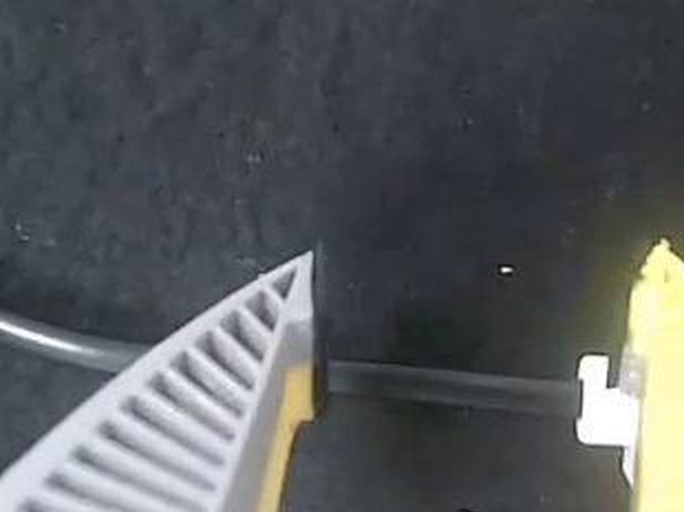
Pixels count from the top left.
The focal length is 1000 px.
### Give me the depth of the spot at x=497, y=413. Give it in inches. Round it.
Around 6 in

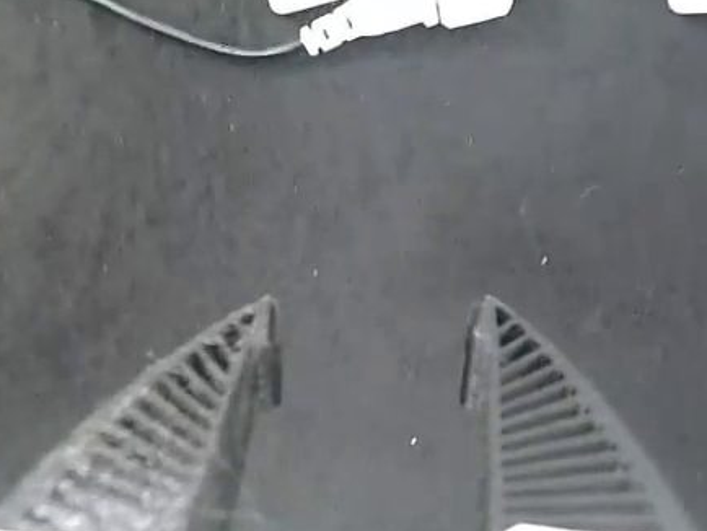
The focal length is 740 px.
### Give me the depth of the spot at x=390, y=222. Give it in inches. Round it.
Around 8 in

